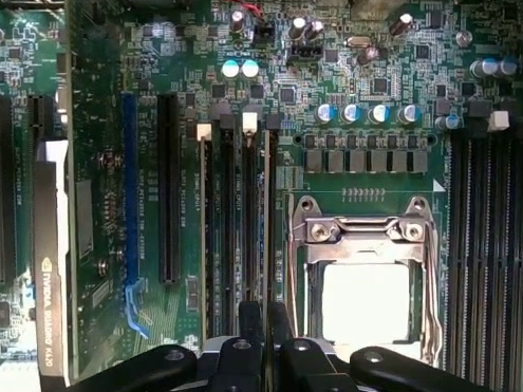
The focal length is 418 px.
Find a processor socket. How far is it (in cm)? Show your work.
Pixel: (369, 283)
Opposite edges: (288, 278), (436, 280)
Size in pixels = sqrt((436 - 288)**2 + (280 - 278)**2) = 148 px
True size ~ 7.3 cm
Depth = focal length * true size / size in pixels = 418 * 7.3 / 148 = 20.6 cm
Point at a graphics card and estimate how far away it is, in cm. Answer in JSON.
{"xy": [52, 268], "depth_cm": 13.5}
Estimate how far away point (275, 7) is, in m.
0.200
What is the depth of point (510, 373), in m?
0.208
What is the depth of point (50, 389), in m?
0.138
